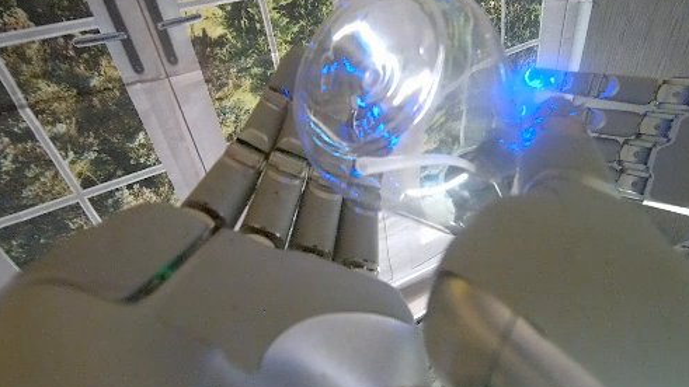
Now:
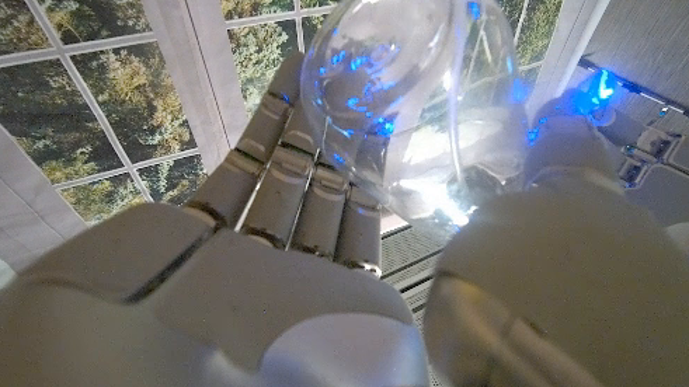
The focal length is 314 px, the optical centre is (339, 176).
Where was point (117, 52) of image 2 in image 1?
[130, 187]
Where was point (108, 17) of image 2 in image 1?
[123, 159]
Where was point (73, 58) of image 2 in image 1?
[91, 199]
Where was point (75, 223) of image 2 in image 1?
hidden
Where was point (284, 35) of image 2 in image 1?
hidden
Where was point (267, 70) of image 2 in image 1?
hidden
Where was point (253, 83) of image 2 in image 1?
hidden
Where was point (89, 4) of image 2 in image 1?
[106, 152]
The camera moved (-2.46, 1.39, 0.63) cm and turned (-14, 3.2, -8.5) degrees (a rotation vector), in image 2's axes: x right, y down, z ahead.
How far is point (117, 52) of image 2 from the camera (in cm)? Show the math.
Match in image 1: (130, 187)
Lens distortion: small, but non-square pixels can throw off triangulation
Estimated depth ~ 44.7 cm
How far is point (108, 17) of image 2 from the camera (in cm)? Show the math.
Match in image 1: (123, 159)
Lens distortion: small, but non-square pixels can throw off triangulation
Estimated depth ~ 41.9 cm
